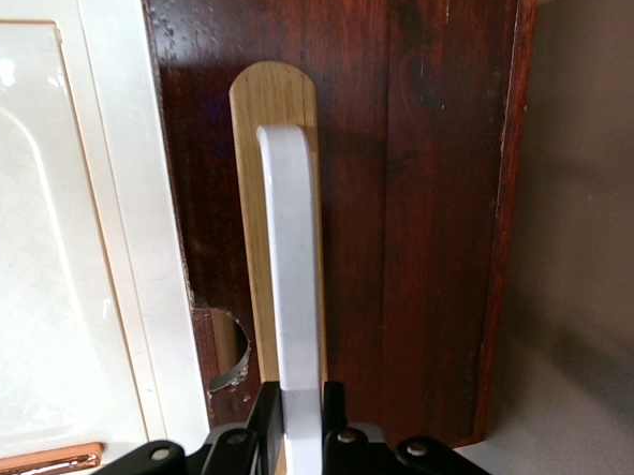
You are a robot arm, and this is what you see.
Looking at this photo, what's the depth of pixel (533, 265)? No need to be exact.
25 centimeters
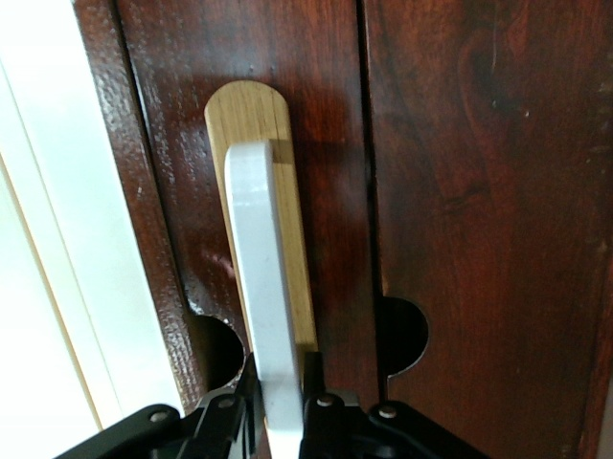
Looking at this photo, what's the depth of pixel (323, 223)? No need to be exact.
15 centimeters
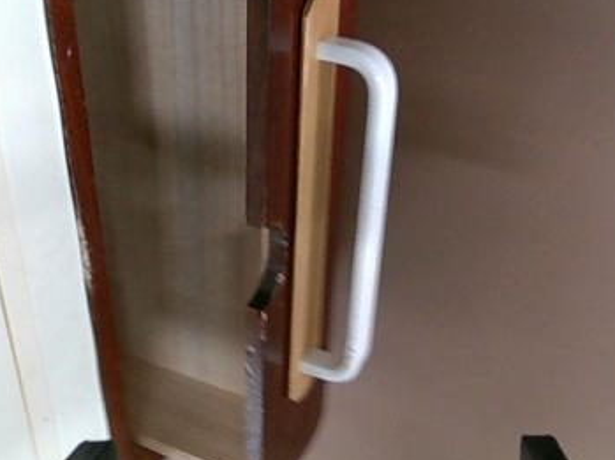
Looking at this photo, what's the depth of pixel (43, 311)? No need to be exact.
30 centimeters
